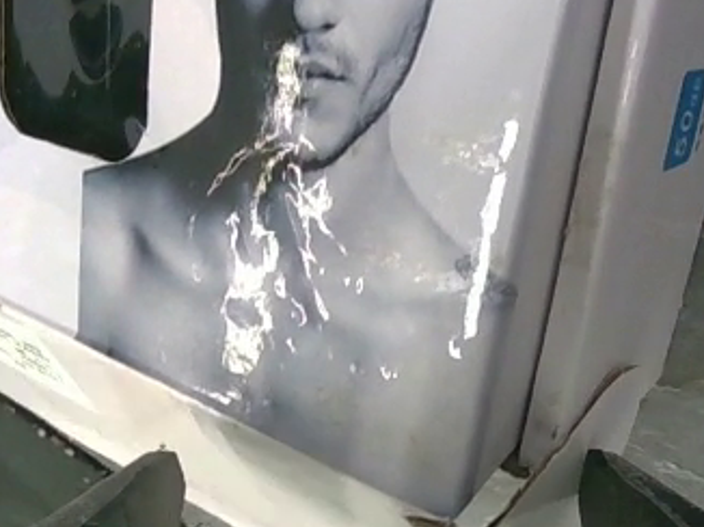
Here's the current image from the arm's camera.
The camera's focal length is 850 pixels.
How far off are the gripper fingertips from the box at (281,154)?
57 millimetres away.
